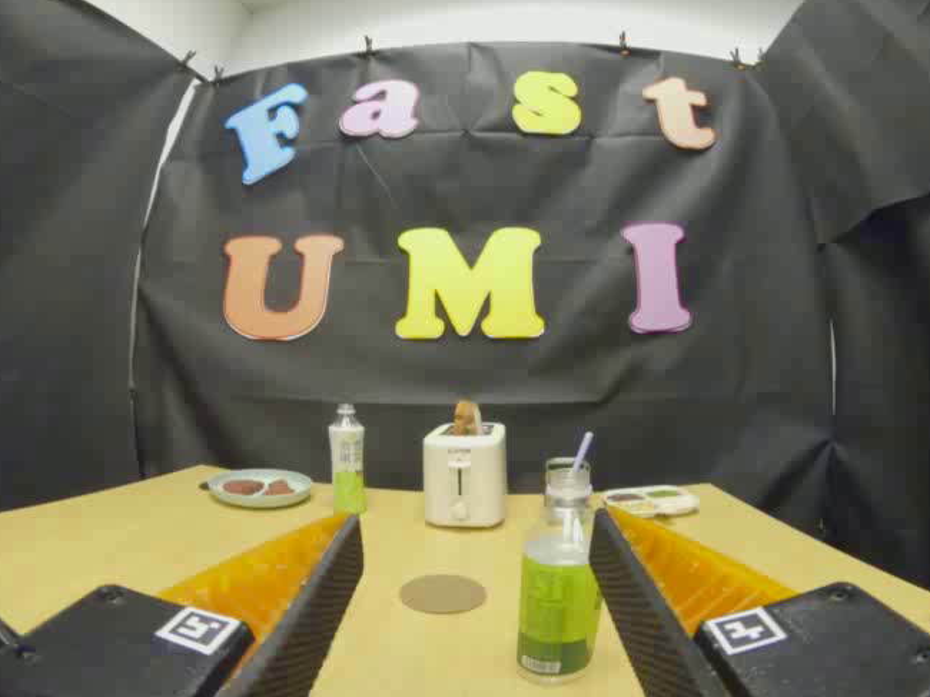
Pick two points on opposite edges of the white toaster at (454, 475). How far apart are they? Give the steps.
Actual size ≈ 12.5 cm
Opposite edges: (424, 475), (507, 475)
Apparent size = 507 − 424 = 83 px
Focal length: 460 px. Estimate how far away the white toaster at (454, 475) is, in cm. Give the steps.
Distance = focal length × actual size ÷ apparent size = 460 × 12.5 ÷ 83 = 69.3 cm
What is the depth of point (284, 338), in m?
1.02
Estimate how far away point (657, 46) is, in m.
1.14
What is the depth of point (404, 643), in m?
0.31
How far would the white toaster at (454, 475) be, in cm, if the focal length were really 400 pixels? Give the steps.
Distance = focal length × actual size ÷ apparent size = 400 × 12.5 ÷ 83 = 60.2 cm
